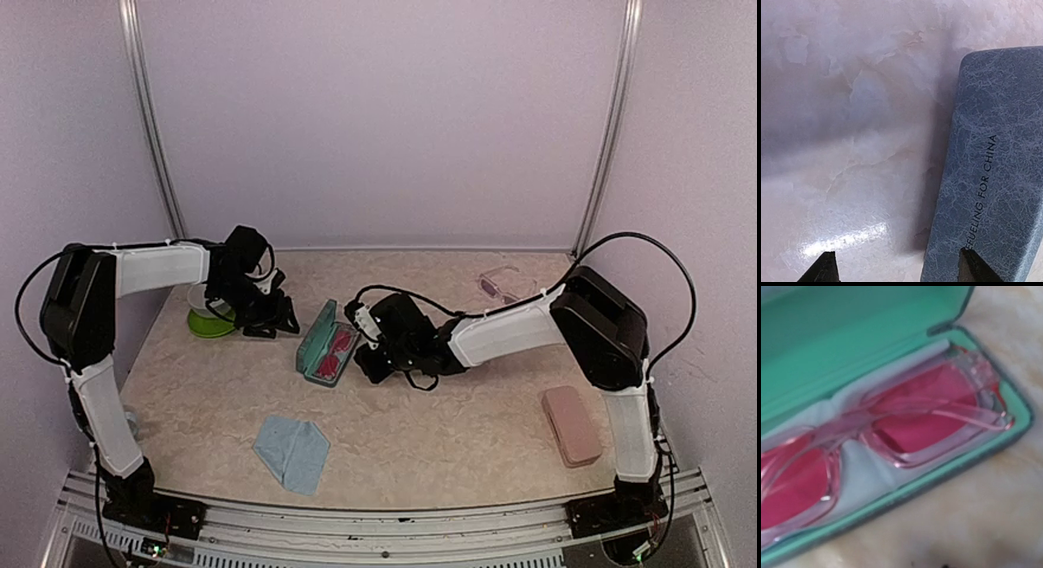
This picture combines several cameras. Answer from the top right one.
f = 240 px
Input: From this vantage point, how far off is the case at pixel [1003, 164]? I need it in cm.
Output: approx. 11.0 cm
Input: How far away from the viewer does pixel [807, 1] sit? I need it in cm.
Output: approx. 11.5 cm
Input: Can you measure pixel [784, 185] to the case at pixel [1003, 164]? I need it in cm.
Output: approx. 12.0 cm
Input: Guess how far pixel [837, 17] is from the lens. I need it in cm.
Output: approx. 12.4 cm
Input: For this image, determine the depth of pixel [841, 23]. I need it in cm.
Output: approx. 12.5 cm
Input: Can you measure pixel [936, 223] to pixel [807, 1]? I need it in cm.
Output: approx. 15.6 cm
